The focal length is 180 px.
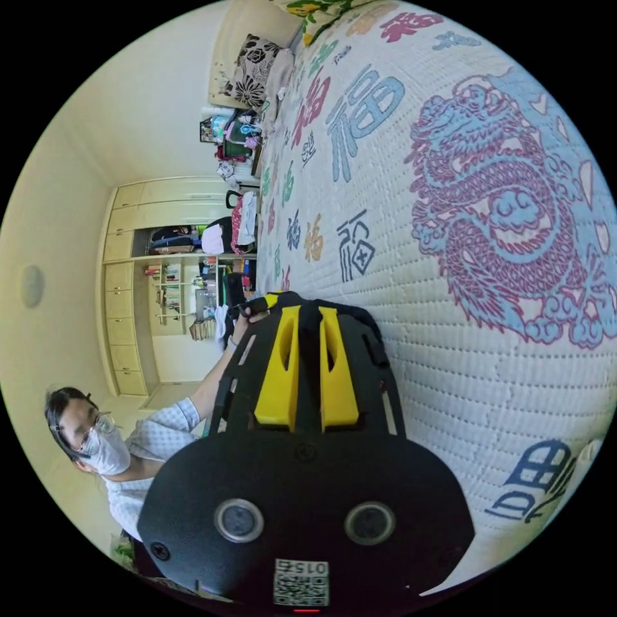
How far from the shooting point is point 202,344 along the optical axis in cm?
270.0

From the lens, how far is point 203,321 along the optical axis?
7.589 ft

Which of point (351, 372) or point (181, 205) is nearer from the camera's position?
point (351, 372)

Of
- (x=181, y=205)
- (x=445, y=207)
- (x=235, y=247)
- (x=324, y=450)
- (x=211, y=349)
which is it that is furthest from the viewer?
(x=211, y=349)

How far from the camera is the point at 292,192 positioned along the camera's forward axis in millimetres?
315

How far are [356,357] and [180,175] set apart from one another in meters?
3.335

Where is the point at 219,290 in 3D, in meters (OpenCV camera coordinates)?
(-1.266, -0.324, 2.343)

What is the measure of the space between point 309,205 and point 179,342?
3.264 m

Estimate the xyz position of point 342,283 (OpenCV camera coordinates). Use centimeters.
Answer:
(3.4, -3.1, 18.1)

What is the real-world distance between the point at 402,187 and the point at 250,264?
100.83 inches

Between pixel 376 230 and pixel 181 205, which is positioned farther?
pixel 181 205

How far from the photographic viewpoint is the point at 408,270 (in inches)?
4.12

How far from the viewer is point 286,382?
0.071 metres

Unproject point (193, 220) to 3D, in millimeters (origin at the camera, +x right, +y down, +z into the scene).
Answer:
(-1610, -1293, 2011)

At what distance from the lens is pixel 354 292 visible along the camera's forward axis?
0.532 feet

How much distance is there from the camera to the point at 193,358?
2673 mm

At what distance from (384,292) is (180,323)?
3245mm

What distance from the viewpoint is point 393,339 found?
12.0 cm

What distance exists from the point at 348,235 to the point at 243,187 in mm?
2244

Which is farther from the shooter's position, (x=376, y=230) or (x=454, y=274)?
(x=376, y=230)

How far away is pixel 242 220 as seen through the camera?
138.5cm

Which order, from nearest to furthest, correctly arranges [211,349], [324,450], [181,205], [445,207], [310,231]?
[324,450] < [445,207] < [310,231] < [181,205] < [211,349]

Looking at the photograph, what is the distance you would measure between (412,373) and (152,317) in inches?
138.29
